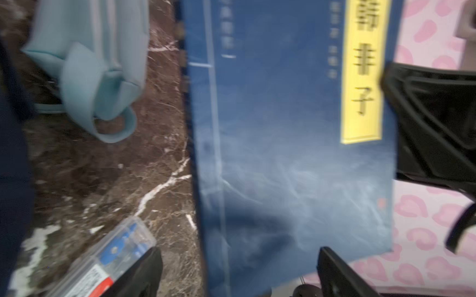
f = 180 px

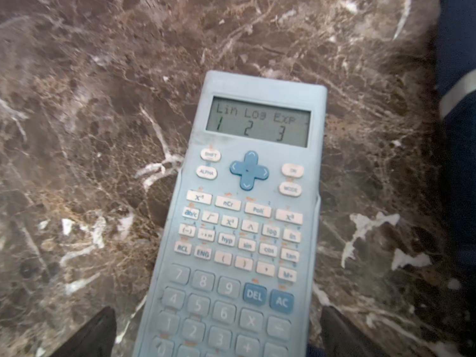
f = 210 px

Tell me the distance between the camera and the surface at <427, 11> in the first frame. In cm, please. around 37.9 centimeters
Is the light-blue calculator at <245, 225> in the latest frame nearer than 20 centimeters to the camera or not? yes
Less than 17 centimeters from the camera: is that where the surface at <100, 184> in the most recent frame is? yes
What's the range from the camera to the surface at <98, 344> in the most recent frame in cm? around 7.1 centimeters
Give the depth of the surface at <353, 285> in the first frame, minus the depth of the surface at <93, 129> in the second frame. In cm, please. -7.7 centimeters
